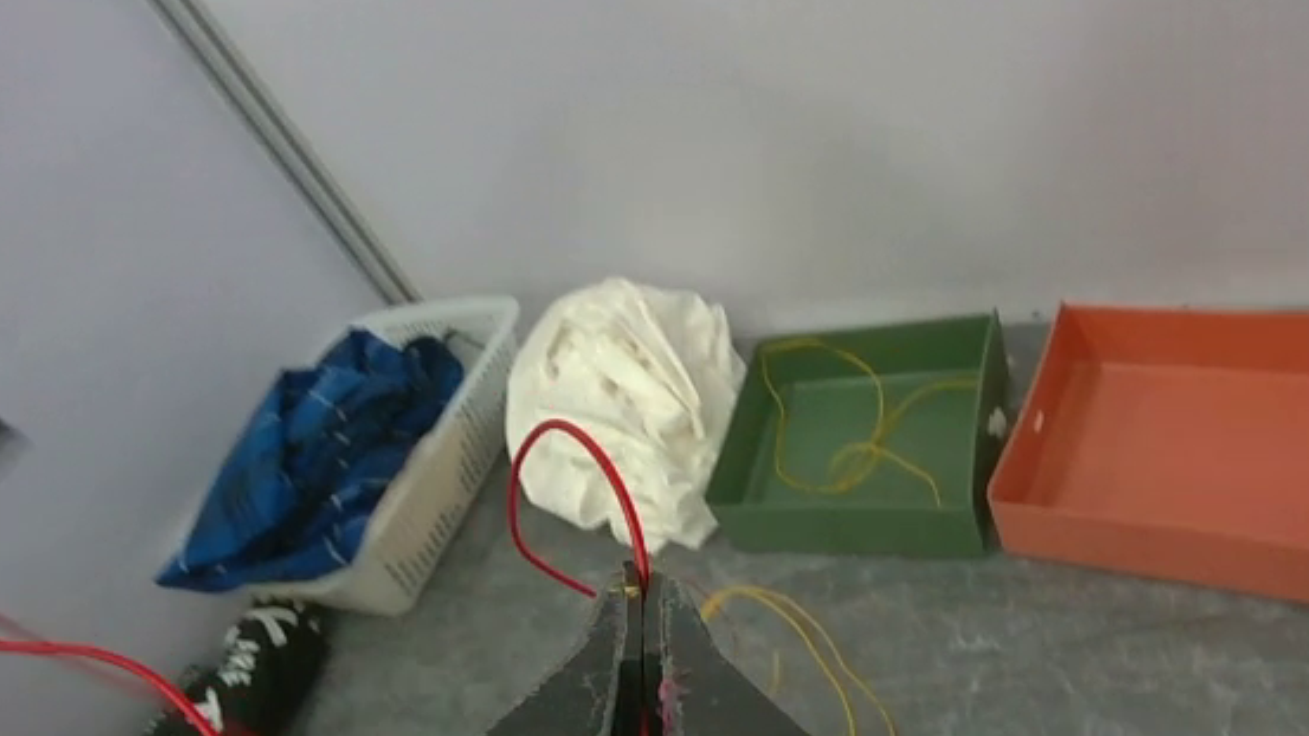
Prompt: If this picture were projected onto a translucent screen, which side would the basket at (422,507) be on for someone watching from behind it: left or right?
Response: Right.

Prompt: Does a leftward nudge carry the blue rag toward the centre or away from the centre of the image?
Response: Away from the centre.

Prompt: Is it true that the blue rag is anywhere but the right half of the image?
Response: Yes.

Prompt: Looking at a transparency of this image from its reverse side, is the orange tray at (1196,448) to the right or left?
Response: Left.

